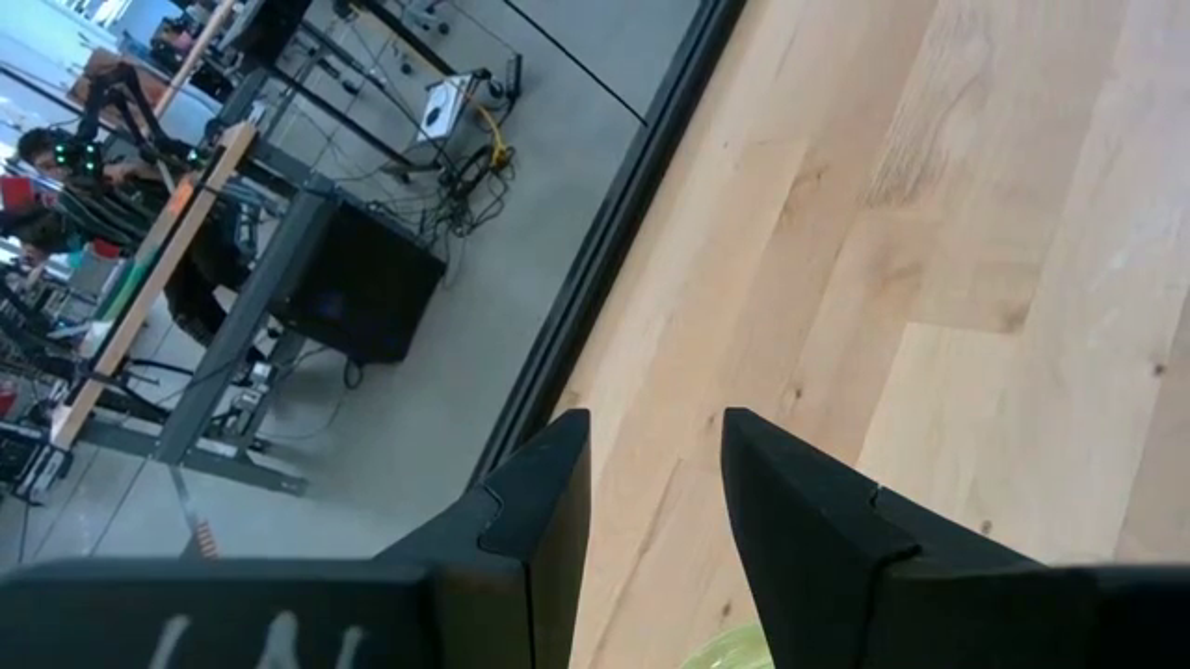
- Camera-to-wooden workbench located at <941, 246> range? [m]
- 0.291 m
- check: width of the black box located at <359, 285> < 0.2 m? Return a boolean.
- false
